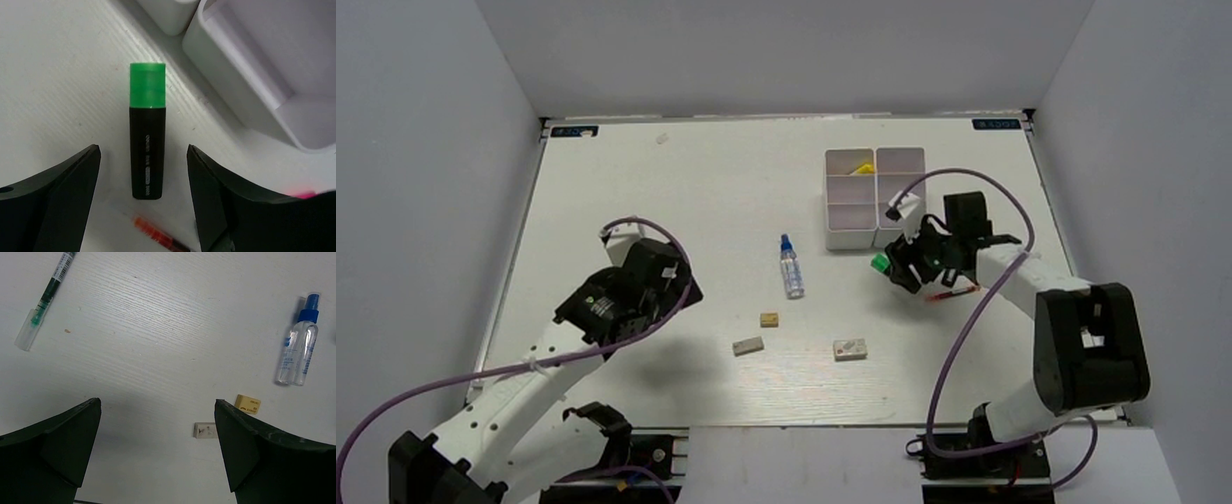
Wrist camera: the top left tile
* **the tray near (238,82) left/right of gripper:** right
